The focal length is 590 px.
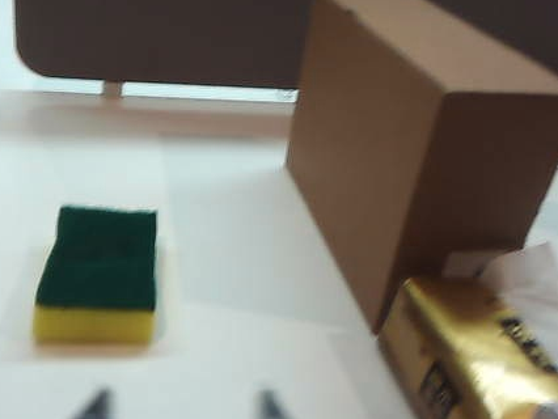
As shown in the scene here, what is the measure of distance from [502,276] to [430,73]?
131 millimetres

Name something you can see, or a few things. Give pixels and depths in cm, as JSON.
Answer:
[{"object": "sponge", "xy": [98, 273], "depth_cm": 37.0}]

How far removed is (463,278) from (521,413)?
0.333 ft

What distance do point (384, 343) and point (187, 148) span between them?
11.68 inches

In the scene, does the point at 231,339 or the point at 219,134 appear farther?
the point at 219,134

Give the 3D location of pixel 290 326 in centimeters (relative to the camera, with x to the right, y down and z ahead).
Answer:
(0.7, 7.8, 40.3)

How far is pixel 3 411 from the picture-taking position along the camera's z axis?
30.9cm

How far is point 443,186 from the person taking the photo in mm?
355

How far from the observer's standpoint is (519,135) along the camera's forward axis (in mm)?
346

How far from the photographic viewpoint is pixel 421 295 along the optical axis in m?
0.363

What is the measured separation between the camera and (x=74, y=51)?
2.034 feet

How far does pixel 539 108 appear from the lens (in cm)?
33.9

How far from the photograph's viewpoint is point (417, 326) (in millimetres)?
357

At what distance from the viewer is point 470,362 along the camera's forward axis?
32.2cm

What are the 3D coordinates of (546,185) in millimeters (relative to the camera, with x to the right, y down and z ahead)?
(162, -15, 373)

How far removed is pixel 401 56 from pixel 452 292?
0.146 m

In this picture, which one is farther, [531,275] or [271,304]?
[271,304]

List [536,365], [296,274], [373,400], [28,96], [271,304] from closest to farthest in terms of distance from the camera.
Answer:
[536,365]
[373,400]
[271,304]
[296,274]
[28,96]
